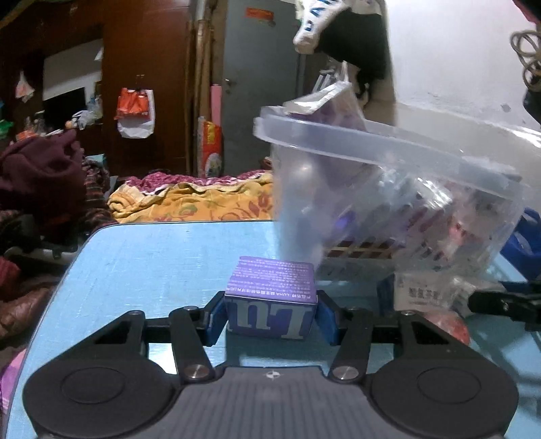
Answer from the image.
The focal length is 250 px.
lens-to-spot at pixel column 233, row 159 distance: 8.2ft
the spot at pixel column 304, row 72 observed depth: 7.1ft
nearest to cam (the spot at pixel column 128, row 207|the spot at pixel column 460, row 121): the spot at pixel column 460, row 121
